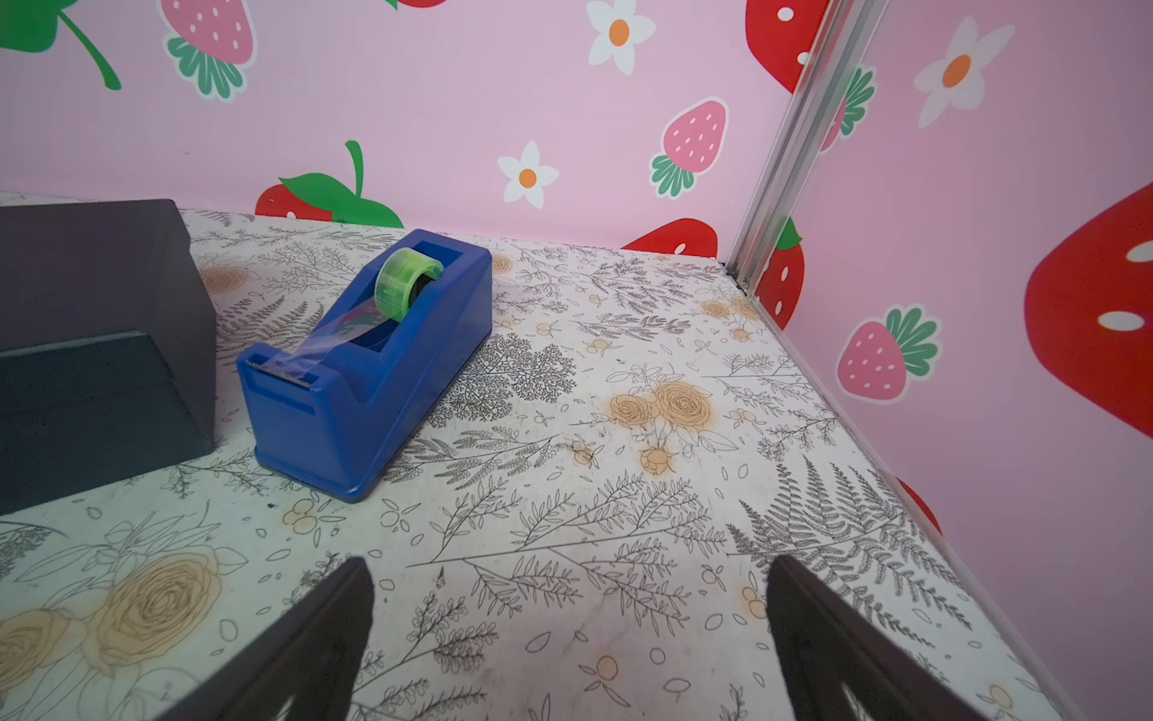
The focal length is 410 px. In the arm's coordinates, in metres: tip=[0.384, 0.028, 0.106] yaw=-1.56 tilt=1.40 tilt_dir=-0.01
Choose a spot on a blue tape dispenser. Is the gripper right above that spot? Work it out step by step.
Blue tape dispenser: at (338, 399)
Where the gripper would land: (529, 715)
Gap right in the image ≈ -0.093 m
Gap up in the image ≈ 0.082 m
Image right, in the arm's axes = (cos(yaw), sin(yaw)) = (cos(-1.56), sin(-1.56)) = (0.011, -1.000)
Image up, in the arm's axes = (-sin(yaw), cos(yaw)) = (1.000, 0.011)
Move = gap right × image right + gap up × image up = -0.093 × (0.011, -1.000) + 0.082 × (1.000, 0.011) = (0.081, 0.094) m
Goal = tip + move = (0.384, 0.028) + (0.081, 0.094) = (0.465, 0.122) m
Length of the move = √(0.081² + 0.094²) = 0.124 m
Lined up (within 0.02 m)? 0.124 ≥ 0.02, so no
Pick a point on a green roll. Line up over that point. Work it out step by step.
Green roll: at (410, 268)
Where the gripper would land: (529, 715)
Gap right in the image ≈ -0.084 m
Gap up in the image ≈ 0.158 m
Image right, in the arm's axes = (cos(yaw), sin(yaw)) = (cos(-1.56), sin(-1.56)) = (0.011, -1.000)
Image up, in the arm's axes = (-sin(yaw), cos(yaw)) = (1.000, 0.011)
Move = gap right × image right + gap up × image up = -0.084 × (0.011, -1.000) + 0.158 × (1.000, 0.011) = (0.157, 0.086) m
Goal = tip + move = (0.384, 0.028) + (0.157, 0.086) = (0.541, 0.114) m
Length of the move = √(0.157² + 0.086²) = 0.179 m
Lined up already (within 0.02 m)? 0.179 ≥ 0.02, so no
